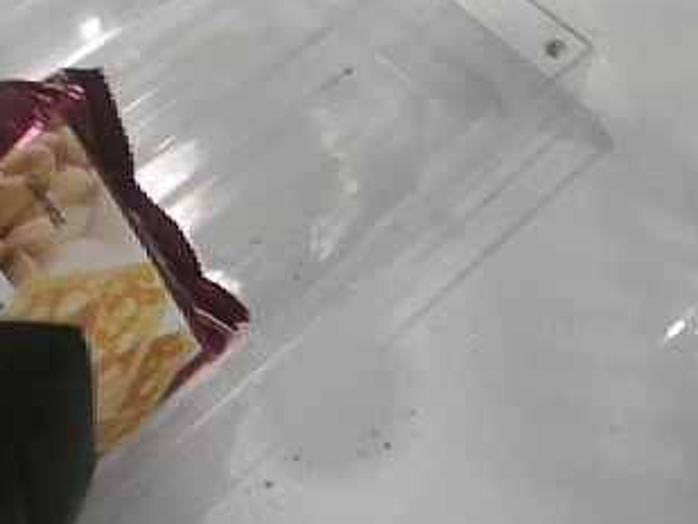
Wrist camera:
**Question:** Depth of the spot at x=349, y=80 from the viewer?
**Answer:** approximately 17.8in

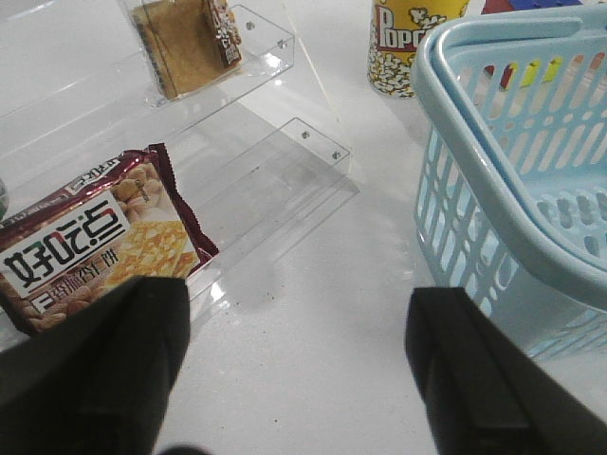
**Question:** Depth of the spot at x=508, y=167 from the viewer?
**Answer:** approximately 9.7in

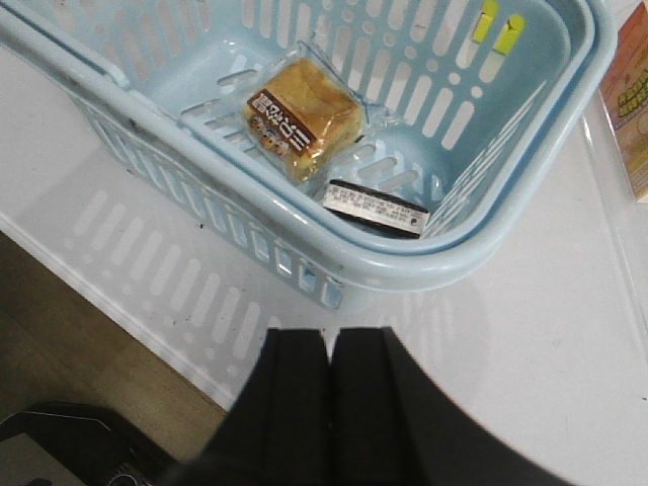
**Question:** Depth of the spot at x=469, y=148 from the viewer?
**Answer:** approximately 15.3in

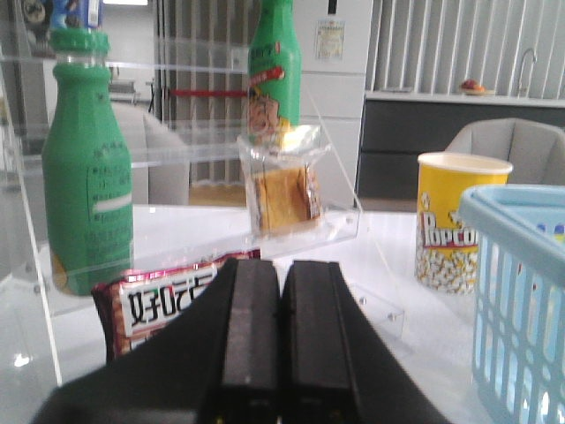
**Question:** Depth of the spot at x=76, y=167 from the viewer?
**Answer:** approximately 12.9in

